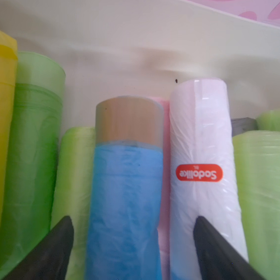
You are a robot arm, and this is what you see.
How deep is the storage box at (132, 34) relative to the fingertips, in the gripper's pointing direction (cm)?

12.1

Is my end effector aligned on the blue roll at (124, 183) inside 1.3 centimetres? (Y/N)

N.

